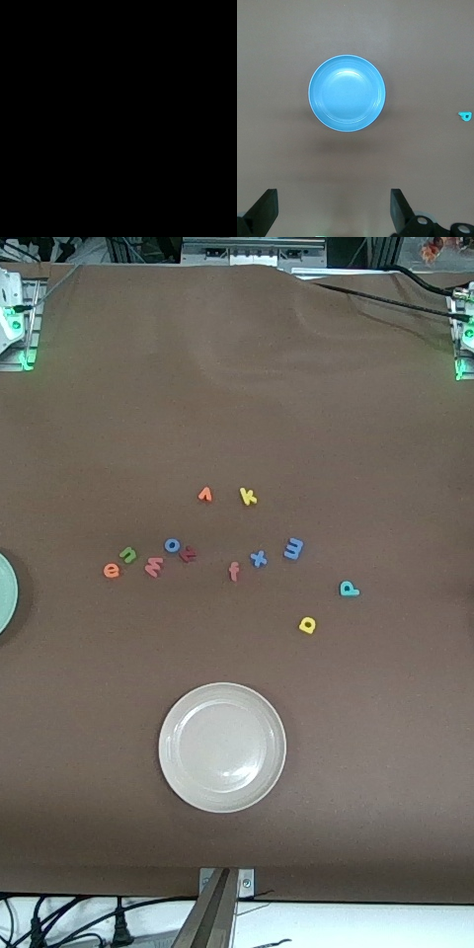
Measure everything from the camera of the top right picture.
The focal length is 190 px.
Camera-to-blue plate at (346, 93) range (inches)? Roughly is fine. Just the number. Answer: 20
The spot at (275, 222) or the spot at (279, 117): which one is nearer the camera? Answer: spot at (279, 117)
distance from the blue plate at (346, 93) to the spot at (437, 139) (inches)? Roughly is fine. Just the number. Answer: 11
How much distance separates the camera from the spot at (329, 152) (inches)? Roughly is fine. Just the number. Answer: 22
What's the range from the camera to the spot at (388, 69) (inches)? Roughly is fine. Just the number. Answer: 20
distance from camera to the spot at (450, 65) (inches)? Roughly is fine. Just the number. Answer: 20
